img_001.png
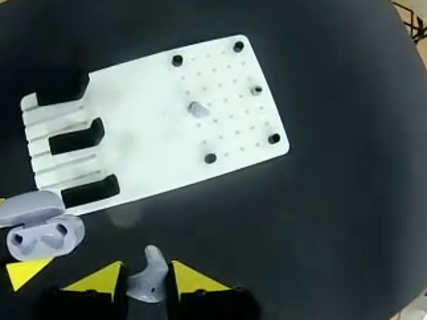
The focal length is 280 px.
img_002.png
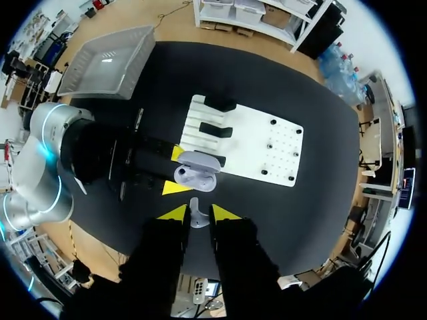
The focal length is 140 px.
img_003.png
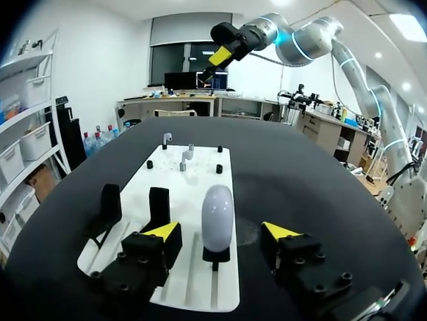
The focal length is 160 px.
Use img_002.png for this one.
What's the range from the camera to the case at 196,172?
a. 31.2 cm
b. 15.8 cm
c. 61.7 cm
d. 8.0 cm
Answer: b
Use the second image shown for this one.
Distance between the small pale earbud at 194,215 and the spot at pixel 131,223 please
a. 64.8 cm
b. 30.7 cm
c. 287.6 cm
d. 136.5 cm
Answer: b
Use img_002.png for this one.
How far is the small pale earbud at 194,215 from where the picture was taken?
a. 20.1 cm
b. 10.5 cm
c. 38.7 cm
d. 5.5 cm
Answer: b
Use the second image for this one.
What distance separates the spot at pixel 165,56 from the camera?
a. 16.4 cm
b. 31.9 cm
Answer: b
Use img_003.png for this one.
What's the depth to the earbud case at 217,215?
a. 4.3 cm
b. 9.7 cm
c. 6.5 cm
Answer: b
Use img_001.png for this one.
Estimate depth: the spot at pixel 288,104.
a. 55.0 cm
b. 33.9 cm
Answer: b
